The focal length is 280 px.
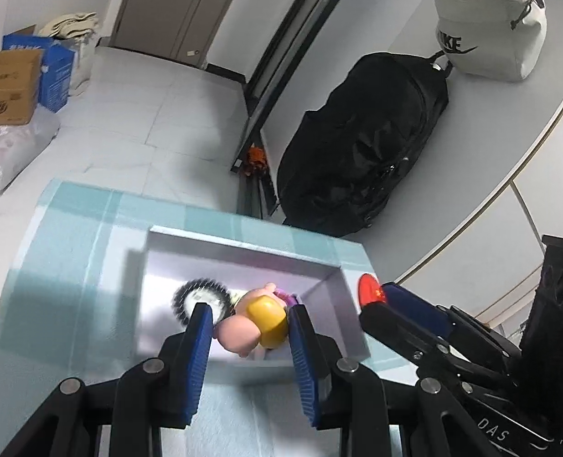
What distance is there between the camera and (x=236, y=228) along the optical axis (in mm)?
327

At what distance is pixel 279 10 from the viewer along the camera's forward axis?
1.75 meters

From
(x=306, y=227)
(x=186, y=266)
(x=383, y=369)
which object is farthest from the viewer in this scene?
(x=306, y=227)

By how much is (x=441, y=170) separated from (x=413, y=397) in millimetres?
511

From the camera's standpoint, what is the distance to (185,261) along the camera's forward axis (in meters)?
0.22

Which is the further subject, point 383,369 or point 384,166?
point 384,166

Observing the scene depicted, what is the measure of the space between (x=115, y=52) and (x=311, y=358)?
2.45 metres

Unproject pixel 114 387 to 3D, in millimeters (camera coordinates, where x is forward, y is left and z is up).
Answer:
(64, 50, -48)

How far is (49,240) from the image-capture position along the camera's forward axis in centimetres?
18.4

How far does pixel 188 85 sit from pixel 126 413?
6.543ft

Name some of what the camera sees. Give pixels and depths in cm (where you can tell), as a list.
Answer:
- black backpack (363, 139): 47.0 cm
- teal checked cloth (67, 262): 18.4 cm
- black bead bracelet (199, 294)
- badge (370, 290): 15.4 cm
- open grey box (235, 253): 22.6 cm

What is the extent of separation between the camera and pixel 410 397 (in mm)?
67

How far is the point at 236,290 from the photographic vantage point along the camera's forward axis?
25.5 cm

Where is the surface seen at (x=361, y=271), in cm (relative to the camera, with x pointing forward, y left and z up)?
(39.4, -11.7, -6.1)

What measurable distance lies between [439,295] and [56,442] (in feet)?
2.57

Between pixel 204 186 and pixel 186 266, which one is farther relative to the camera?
pixel 204 186

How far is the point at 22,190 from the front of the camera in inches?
22.76

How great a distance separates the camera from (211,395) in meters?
0.18
